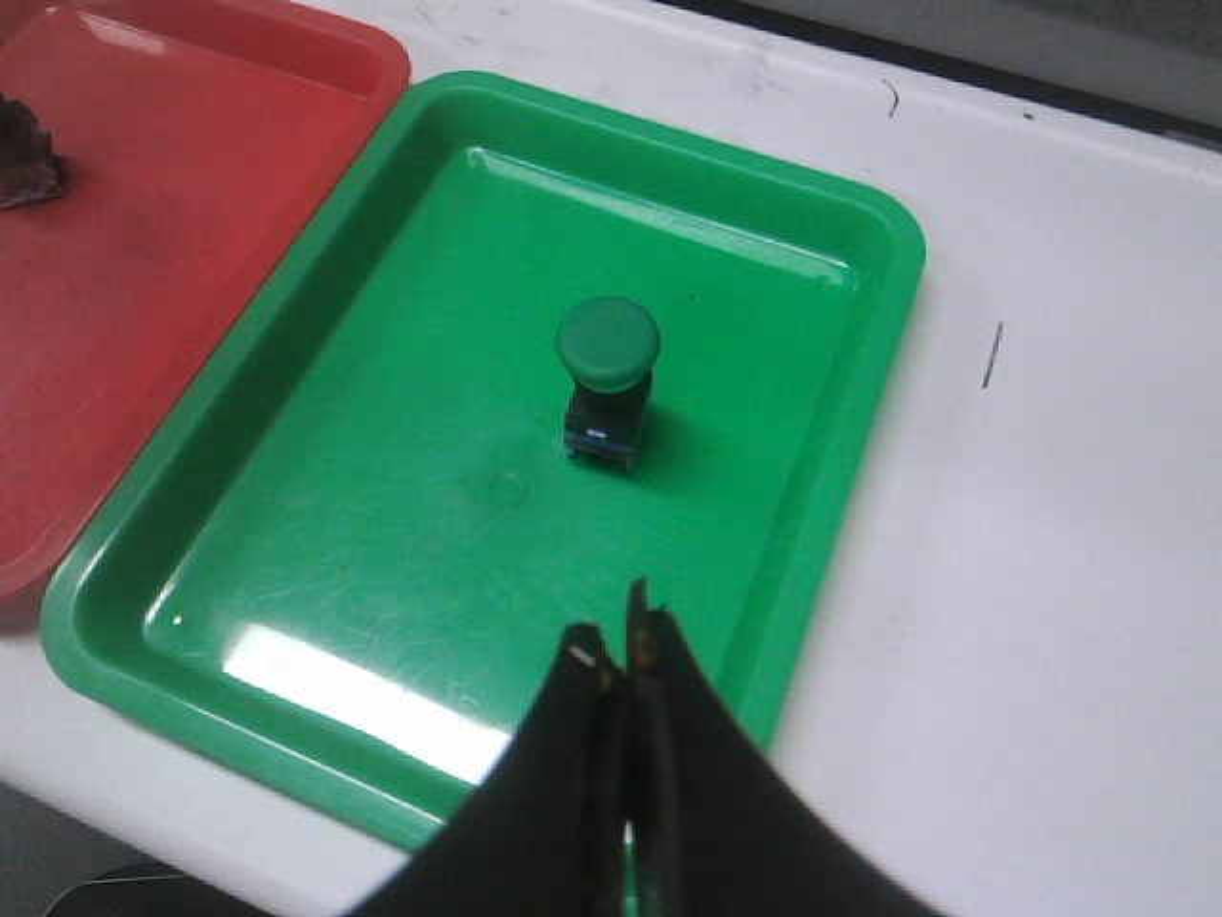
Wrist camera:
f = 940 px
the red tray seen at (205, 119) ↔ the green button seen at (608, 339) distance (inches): 11
